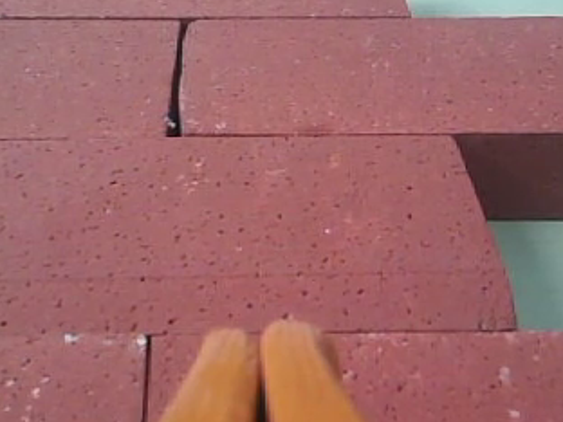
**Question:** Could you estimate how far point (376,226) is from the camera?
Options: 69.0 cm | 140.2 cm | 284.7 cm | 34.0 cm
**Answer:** 34.0 cm

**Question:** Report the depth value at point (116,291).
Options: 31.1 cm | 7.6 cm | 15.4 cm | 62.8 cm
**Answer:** 31.1 cm

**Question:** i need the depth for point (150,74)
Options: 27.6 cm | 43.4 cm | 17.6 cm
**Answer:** 43.4 cm

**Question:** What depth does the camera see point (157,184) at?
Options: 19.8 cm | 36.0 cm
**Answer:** 36.0 cm

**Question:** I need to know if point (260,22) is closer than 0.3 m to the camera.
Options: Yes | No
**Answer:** No

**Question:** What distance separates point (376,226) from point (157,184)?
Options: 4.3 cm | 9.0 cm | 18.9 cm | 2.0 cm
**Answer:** 9.0 cm

